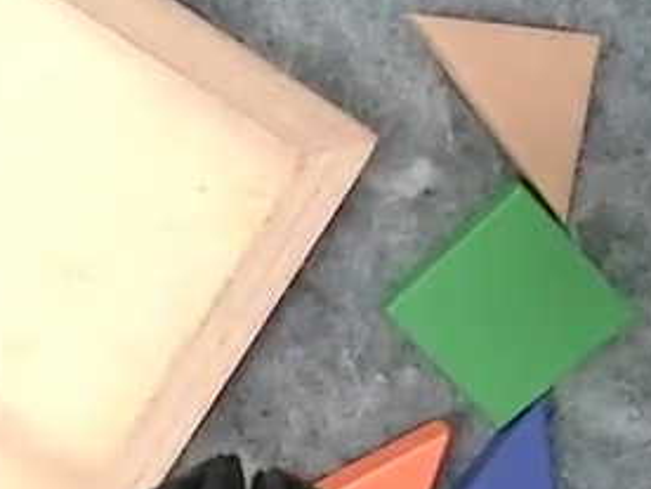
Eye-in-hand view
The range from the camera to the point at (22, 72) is 203 millimeters.
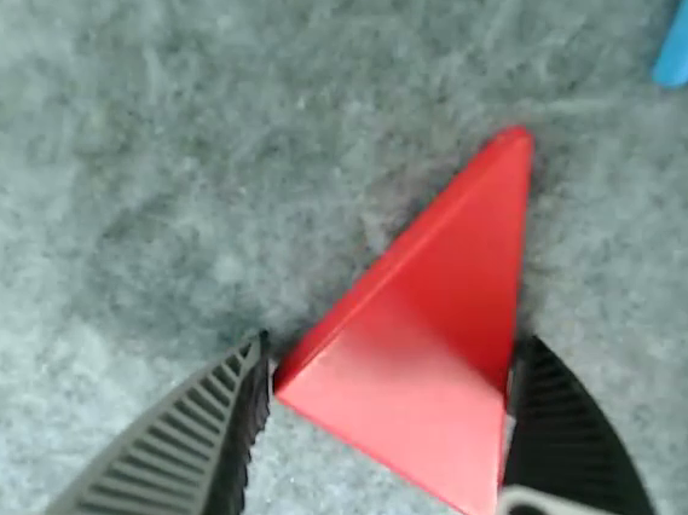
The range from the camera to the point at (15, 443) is 109 millimeters.
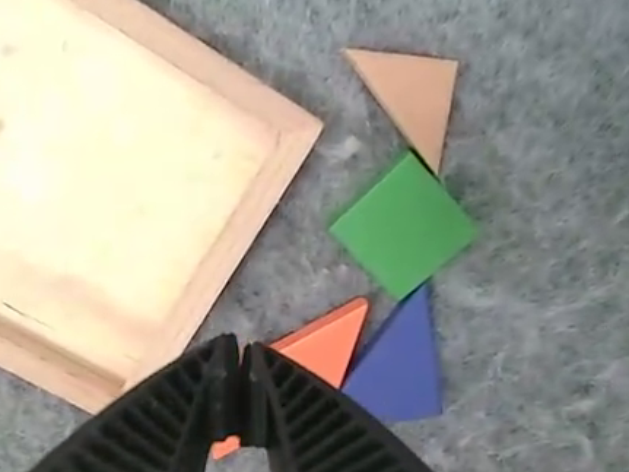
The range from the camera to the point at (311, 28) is 209 millimeters.
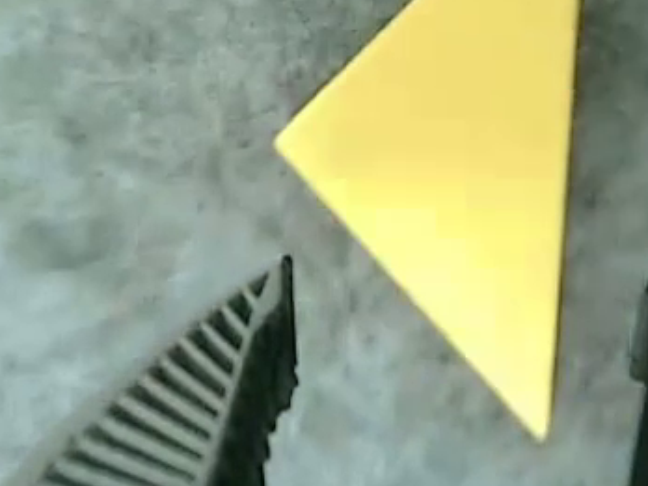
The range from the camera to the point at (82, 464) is 90 millimeters.
